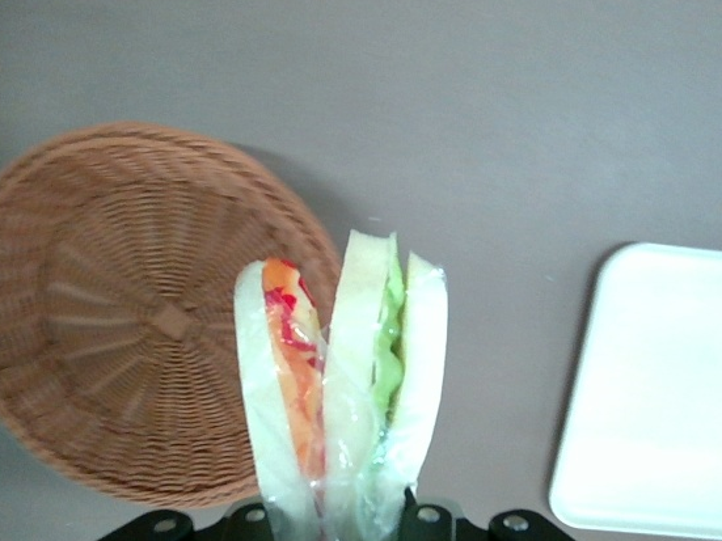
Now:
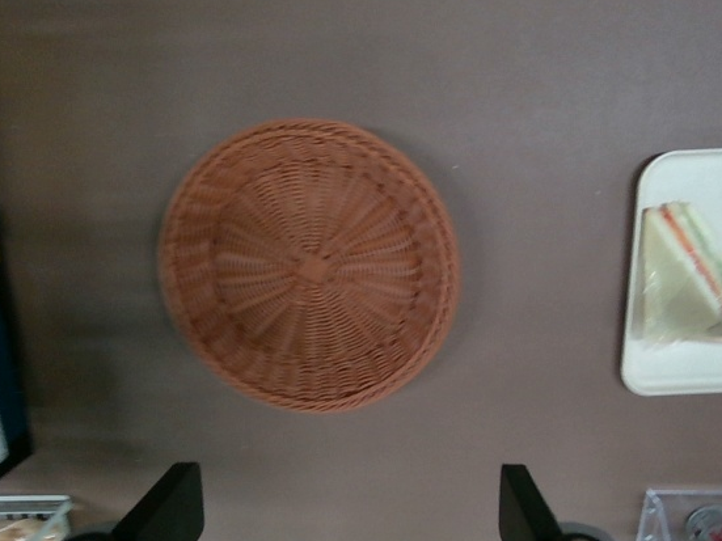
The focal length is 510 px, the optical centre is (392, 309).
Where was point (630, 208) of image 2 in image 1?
[586, 303]
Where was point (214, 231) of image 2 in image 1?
[45, 252]
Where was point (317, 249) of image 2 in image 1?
[179, 298]
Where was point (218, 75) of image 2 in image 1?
[69, 47]
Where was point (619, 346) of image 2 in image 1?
[551, 464]
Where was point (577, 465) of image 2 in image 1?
out of view
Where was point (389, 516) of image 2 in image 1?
out of view
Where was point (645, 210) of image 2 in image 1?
[603, 308]
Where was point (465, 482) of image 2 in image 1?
out of view
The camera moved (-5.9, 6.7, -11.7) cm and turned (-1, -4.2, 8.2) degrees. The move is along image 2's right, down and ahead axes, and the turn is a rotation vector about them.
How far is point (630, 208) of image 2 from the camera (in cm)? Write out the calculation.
Same point in image 1: (586, 303)
Lens distortion: small
Corrected for the turn = (586, 303) rotated by (1, 4.2, -8.2) degrees = (627, 263)
Shift in y = 263 − 208 = 55 px
Pixels from centre = 263 − 309 = -46 px
Depth = (focal length × move down − pixels from centre × move ahead) ÷ shift = (510 × 6.7 − (-46) × (-11.7)) ÷ 55 = (3417 − 538.2) ÷ 55 = 2878.8 ÷ 55 = 52.3 cm
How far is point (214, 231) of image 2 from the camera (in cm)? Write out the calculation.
Same point in image 1: (45, 252)
Lens distortion: small
Corrected for the turn = (45, 252) rotated by (1, 4.2, -8.2) degrees = (92, 291)
Shift in x = 92 − 214 = -122 px
Pixels from centre = 92 − 392 = -300 px
Depth = (focal length × move right − pixels from centre × move ahead) ÷ shift = (510 × (-5.9) − (-300) × (-11.7)) ÷ (-122) = (-3009 − 3510) ÷ (-122) = -6519 ÷ (-122) = 53.4 cm
